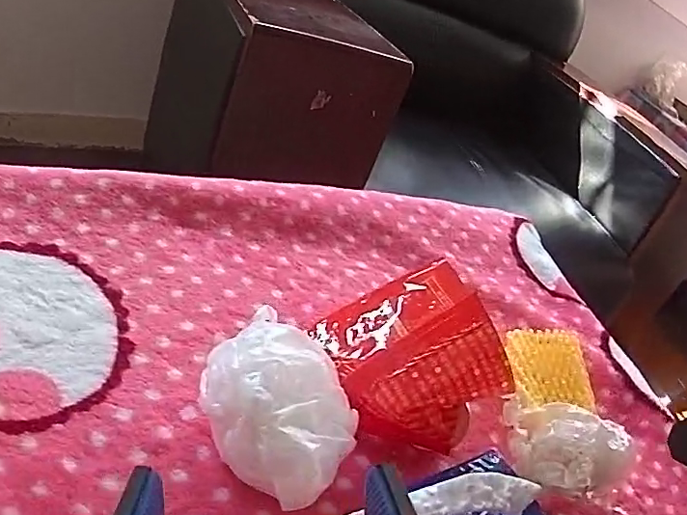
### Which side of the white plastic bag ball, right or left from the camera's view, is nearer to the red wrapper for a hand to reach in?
right

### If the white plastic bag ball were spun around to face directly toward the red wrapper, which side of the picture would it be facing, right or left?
right

